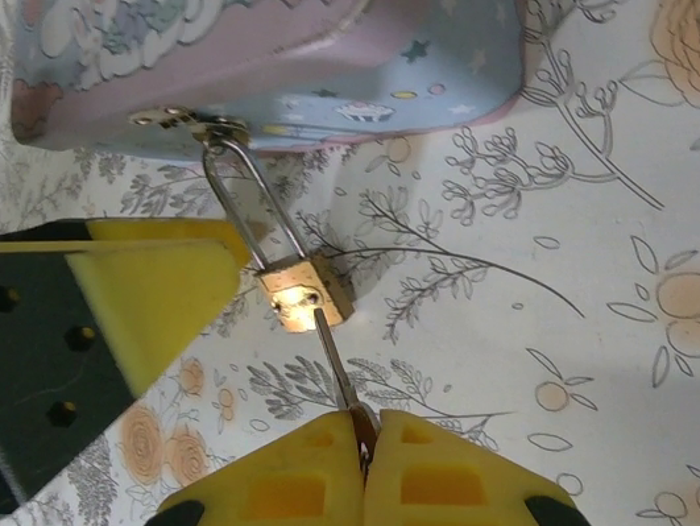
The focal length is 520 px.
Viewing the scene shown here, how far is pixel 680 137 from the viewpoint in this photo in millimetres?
121

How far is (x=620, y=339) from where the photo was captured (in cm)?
12.9

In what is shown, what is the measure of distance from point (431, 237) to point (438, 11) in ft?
0.25

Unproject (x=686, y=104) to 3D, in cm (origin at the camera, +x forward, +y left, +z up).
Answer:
(12.0, -8.1, 3.8)

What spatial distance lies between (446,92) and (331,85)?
0.097ft

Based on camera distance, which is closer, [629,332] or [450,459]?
[450,459]

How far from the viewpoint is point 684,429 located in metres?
0.12

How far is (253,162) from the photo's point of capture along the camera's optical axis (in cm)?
16.7

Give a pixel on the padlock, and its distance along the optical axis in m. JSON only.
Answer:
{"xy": [305, 292], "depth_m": 0.173}

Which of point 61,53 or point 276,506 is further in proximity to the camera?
point 61,53

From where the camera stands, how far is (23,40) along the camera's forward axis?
0.616 feet

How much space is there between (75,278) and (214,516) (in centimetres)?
6.9

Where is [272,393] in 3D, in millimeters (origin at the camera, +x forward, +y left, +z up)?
(208, 31, -52)

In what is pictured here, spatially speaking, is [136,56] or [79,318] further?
[136,56]

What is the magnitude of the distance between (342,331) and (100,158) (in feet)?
0.68

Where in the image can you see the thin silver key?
[338, 371]

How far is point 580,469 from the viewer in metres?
0.13

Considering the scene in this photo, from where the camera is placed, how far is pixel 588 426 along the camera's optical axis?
0.13 meters

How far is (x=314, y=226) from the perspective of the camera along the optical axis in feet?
0.64
